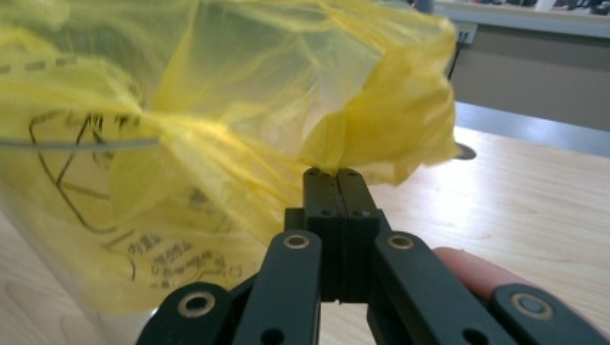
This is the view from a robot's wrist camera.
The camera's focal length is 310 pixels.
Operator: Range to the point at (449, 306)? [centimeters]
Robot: 5.3 cm from the camera.
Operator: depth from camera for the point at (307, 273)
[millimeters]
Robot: 61 mm or so.
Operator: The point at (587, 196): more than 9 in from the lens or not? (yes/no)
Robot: yes
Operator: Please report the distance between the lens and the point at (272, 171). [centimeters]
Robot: Estimated at 13.3 cm.
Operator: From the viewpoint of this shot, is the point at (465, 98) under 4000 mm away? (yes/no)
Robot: yes
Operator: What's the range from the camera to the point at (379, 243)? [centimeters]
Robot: Its depth is about 7.2 cm.
